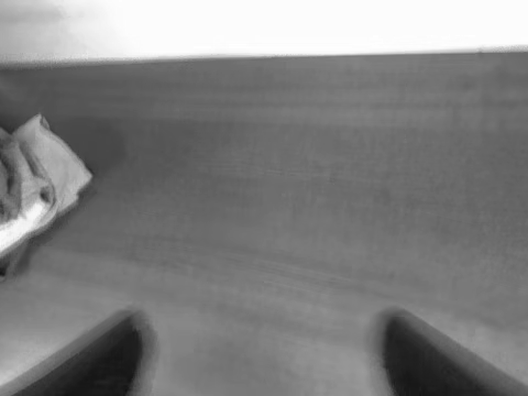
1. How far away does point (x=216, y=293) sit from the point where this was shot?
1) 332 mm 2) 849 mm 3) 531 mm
3
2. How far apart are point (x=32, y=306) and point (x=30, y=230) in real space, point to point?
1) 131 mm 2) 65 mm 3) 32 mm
1
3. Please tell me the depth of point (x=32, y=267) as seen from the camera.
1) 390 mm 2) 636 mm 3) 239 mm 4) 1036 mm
2
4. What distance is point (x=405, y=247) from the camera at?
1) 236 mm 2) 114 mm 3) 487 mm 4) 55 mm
3
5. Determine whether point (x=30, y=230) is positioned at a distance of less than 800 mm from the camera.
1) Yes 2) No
1
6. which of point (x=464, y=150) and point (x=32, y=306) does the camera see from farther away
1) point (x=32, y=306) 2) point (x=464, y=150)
1
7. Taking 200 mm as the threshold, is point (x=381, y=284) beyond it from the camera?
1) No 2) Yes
2
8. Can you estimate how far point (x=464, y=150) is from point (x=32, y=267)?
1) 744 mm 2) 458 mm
1
